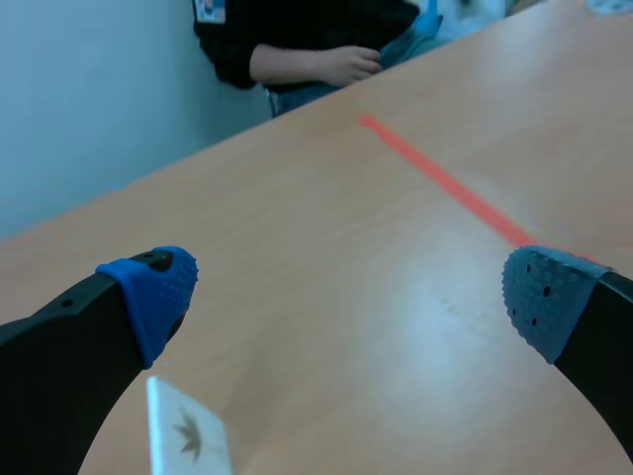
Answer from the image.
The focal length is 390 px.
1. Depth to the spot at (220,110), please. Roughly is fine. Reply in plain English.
The spot at (220,110) has a depth from the camera of 0.99 m.
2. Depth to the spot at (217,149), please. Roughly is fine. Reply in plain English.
The spot at (217,149) has a depth from the camera of 0.57 m.
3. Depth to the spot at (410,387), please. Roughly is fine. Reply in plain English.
The spot at (410,387) has a depth from the camera of 0.29 m.
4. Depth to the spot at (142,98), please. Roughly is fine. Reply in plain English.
The spot at (142,98) has a depth from the camera of 0.85 m.
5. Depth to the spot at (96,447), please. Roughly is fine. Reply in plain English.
The spot at (96,447) has a depth from the camera of 0.31 m.
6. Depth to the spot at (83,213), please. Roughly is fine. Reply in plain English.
The spot at (83,213) has a depth from the camera of 0.54 m.
